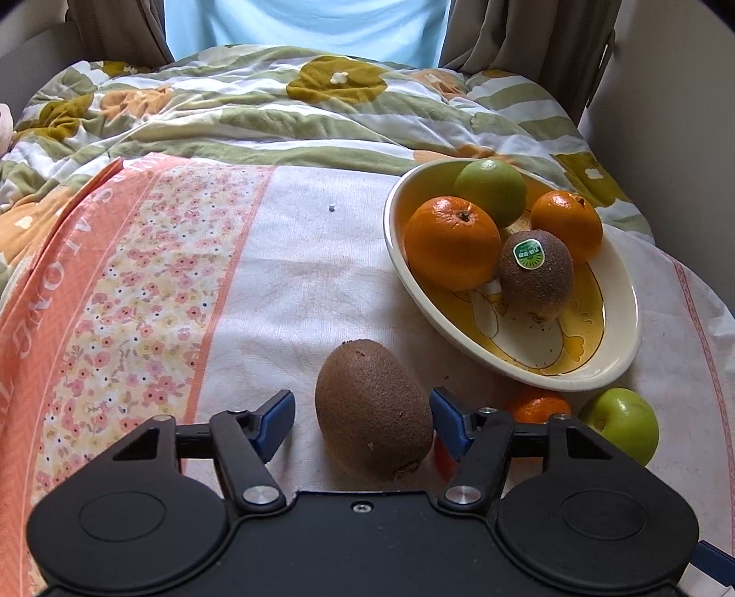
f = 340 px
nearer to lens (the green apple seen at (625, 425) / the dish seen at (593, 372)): the green apple
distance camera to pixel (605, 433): 137 millimeters
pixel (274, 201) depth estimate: 250 millimeters
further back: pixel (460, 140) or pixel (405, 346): pixel (460, 140)
